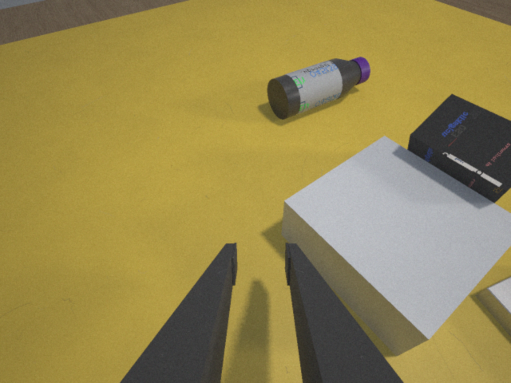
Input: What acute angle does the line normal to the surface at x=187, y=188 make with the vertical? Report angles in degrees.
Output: Roughly 0°.
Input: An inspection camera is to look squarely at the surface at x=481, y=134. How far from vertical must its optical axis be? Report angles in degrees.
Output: Roughly 25°.
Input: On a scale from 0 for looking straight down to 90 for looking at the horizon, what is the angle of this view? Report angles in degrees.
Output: Roughly 39°.
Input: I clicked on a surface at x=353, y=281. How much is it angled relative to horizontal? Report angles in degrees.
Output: Roughly 90°.
